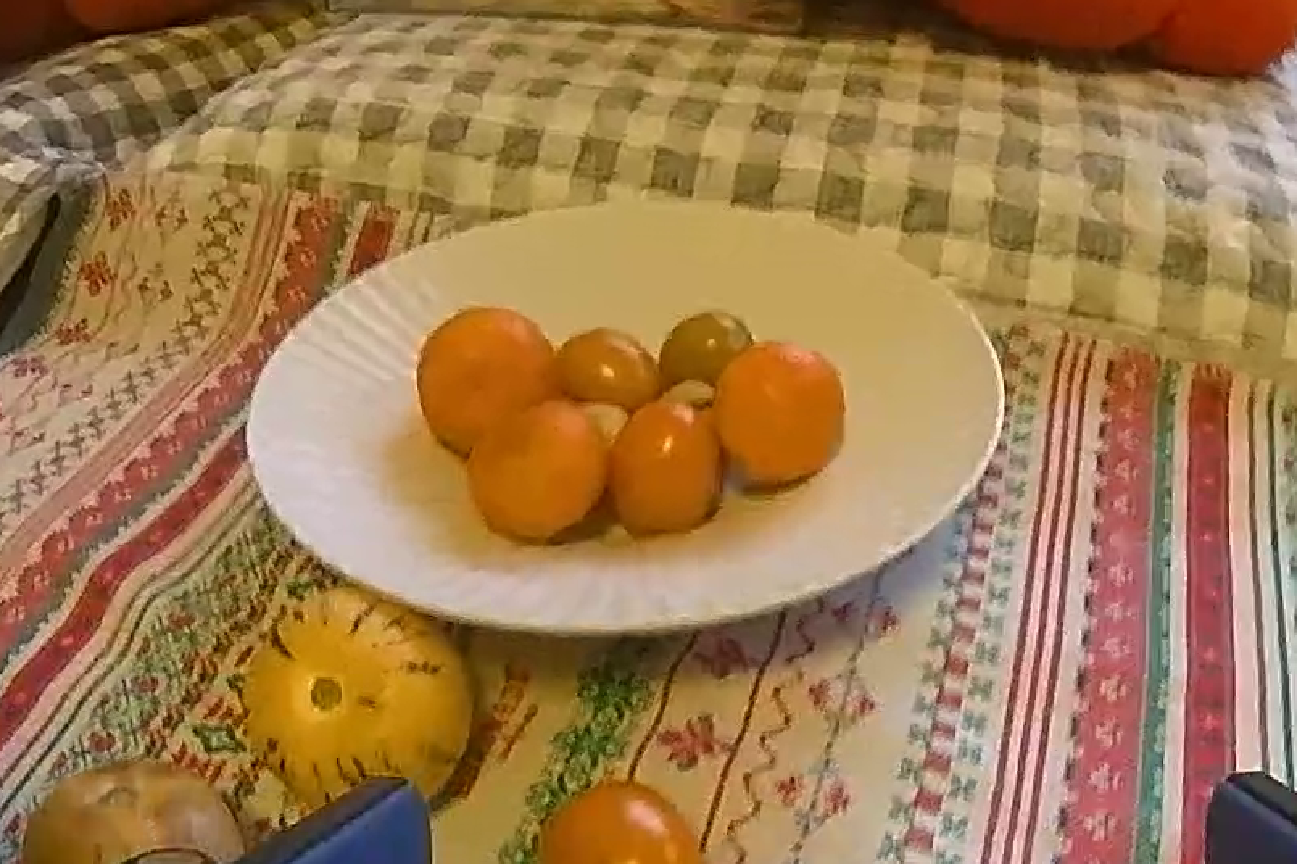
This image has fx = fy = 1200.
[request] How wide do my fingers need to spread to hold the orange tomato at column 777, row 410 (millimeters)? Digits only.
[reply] 35
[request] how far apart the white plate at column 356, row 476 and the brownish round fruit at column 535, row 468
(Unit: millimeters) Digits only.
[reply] 55
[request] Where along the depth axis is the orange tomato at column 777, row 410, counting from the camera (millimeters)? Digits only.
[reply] 317
